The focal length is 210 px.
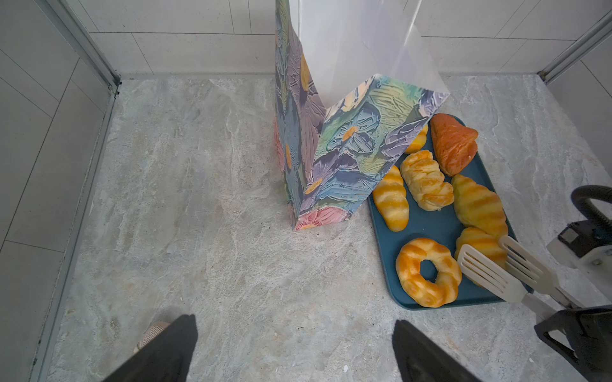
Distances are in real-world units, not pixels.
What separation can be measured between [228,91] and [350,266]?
0.449 m

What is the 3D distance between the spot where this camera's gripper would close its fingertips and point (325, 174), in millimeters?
167

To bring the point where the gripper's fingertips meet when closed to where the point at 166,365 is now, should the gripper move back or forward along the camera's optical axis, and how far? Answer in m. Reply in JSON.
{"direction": "back", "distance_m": 0.026}

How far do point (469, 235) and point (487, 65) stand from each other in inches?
20.80

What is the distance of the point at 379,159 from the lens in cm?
24.5

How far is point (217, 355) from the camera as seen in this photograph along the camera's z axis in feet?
1.034

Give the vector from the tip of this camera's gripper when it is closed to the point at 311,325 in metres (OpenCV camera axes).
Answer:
(0.026, 0.131, 0.245)

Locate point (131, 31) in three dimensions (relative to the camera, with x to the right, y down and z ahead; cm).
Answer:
(-34.1, -33.5, 44.6)

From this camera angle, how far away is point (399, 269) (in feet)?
1.182

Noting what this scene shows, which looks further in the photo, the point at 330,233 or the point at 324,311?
the point at 330,233

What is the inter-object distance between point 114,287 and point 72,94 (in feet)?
1.244

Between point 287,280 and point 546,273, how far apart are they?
377mm

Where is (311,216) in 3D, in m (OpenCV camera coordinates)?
(0.026, 0.021, 0.347)

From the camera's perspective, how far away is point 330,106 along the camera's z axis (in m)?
0.157

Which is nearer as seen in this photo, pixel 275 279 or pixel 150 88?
pixel 275 279

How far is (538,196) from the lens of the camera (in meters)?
0.462

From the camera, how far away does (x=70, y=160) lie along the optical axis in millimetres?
418

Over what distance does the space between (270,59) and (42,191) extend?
508mm

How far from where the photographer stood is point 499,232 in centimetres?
38.0

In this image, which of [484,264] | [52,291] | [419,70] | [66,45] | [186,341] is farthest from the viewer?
[66,45]

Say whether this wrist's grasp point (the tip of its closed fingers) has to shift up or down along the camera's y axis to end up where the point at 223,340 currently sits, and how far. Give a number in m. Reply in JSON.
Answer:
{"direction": "down", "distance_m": 0.143}

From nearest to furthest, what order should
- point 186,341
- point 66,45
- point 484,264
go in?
point 186,341 → point 484,264 → point 66,45

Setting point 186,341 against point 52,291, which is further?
point 52,291

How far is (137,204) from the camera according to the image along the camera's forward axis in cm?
38.8

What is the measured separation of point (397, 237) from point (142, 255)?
17.58 inches

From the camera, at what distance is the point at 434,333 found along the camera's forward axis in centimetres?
34.9

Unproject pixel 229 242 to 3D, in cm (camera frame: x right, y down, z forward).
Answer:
(-11.7, 6.5, 37.6)
